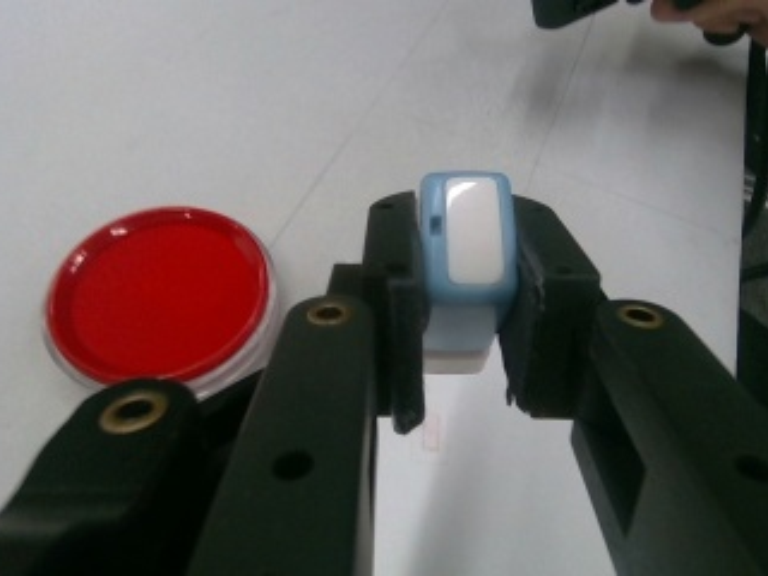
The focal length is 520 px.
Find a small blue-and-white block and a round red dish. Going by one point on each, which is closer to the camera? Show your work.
Small blue-and-white block: at (464, 250), depth ≈ 9.5 cm
Round red dish: at (157, 294), depth ≈ 18.8 cm
Depths: 9.5 < 18.8
Answer: small blue-and-white block
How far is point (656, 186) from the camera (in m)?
0.270
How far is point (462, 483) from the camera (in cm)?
17.6
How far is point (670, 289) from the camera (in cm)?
23.3
